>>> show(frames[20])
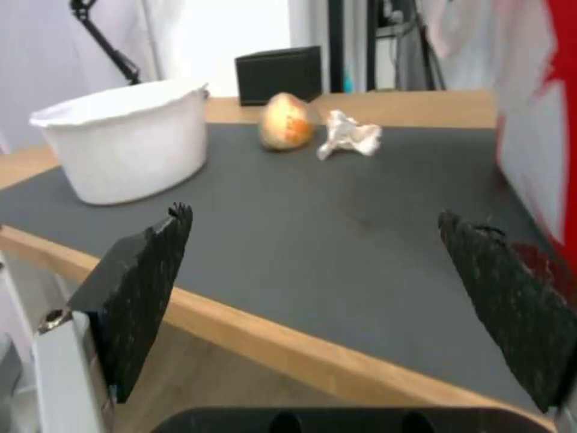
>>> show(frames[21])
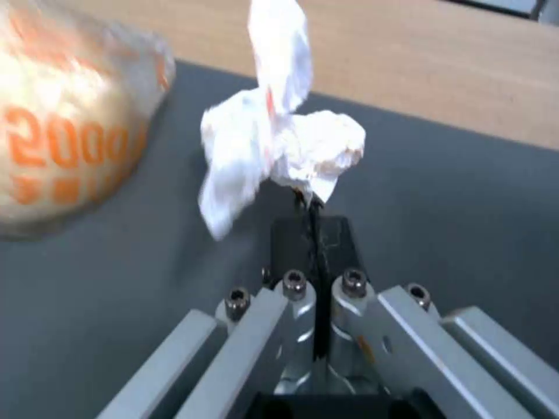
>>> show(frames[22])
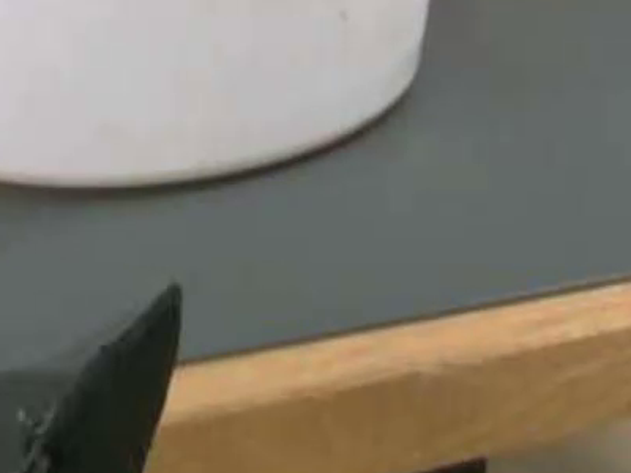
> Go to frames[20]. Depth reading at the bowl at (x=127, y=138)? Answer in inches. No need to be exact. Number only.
13
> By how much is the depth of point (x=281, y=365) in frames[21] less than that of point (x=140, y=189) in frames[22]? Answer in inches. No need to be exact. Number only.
5
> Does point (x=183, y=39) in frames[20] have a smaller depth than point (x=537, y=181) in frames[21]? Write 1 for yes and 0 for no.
0
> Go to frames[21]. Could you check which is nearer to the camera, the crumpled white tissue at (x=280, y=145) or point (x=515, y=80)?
crumpled white tissue at (x=280, y=145)
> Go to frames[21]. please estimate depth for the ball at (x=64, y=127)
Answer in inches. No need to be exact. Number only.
4
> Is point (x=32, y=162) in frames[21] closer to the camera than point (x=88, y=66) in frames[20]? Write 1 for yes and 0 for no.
1
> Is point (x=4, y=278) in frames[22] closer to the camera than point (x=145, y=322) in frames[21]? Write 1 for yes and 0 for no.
0
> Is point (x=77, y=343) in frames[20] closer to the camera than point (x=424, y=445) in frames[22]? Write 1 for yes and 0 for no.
1
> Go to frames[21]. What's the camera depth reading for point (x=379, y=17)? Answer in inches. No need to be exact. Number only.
12
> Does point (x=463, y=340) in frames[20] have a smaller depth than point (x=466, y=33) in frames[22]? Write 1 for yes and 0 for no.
1
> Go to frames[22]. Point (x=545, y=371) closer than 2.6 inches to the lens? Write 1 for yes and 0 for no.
0
